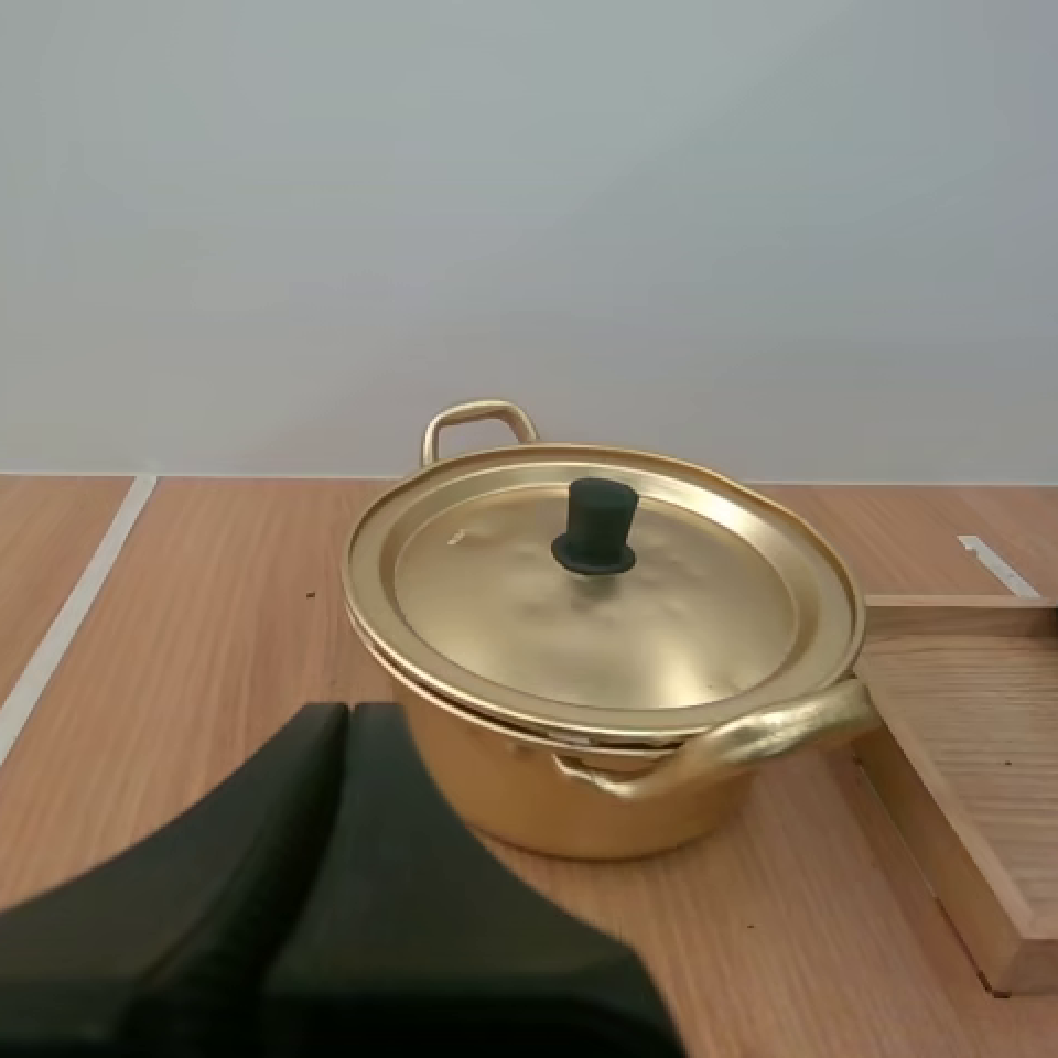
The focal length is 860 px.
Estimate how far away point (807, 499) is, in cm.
48.7
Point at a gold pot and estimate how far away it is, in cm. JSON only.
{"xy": [609, 629], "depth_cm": 25.7}
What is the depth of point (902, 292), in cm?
44.5
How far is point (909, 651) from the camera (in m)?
0.354
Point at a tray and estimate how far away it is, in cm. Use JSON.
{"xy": [999, 761], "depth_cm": 30.1}
